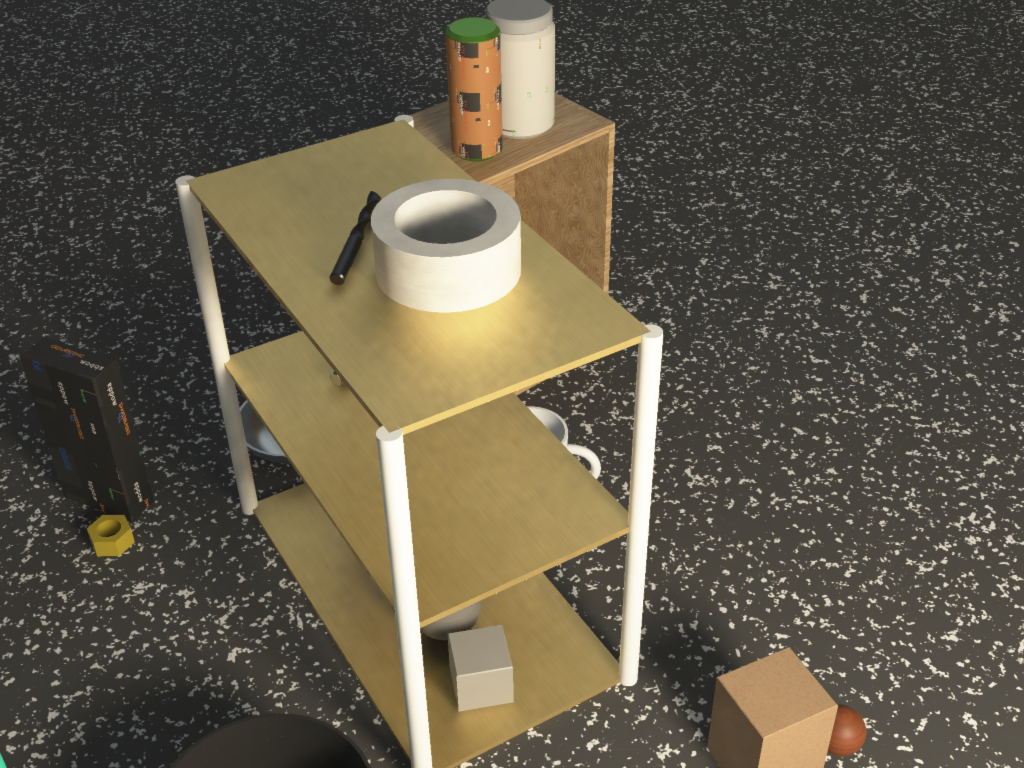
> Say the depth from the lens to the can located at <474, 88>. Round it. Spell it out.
One hundred twenty-five centimetres.
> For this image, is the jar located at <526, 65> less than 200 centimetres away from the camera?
Yes.
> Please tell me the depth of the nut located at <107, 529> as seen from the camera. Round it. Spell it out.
One hundred thirty-one centimetres.
